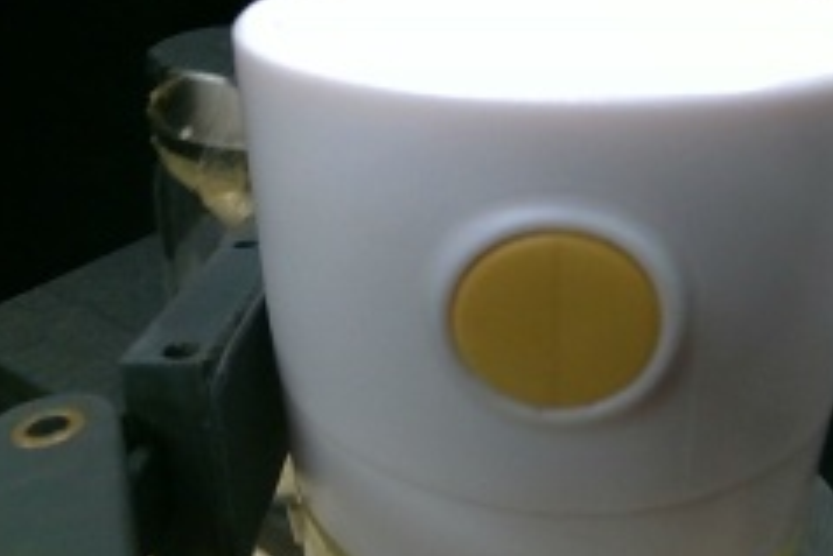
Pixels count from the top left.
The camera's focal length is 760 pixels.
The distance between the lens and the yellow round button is 56 millimeters.
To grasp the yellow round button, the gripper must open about 15 millimeters.
